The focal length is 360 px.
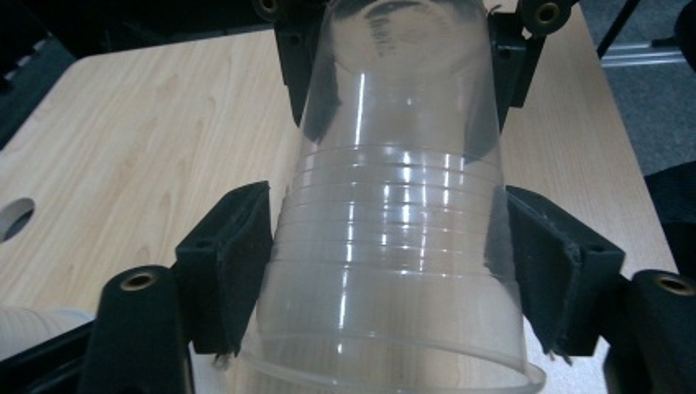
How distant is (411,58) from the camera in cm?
8.3

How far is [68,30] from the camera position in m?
1.231

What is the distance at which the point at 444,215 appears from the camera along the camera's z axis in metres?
0.071

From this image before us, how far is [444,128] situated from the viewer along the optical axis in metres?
0.079

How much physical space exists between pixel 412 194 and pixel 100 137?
0.411 m

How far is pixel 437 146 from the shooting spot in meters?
0.077

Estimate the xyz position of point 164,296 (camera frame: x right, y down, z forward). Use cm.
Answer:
(-3.2, 1.7, 6.2)

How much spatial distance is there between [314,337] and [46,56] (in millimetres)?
2608

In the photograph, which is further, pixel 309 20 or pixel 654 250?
pixel 654 250

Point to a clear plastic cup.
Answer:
(394,238)

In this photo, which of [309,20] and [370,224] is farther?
[309,20]

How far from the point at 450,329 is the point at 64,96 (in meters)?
0.543

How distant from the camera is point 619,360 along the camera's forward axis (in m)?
0.061

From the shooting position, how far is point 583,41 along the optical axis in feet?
0.969

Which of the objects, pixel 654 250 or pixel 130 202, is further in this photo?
pixel 130 202

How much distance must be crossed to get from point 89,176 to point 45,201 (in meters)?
0.046

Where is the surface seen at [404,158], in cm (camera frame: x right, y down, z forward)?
(1.2, -0.8, 7.5)

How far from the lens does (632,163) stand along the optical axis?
0.753 feet
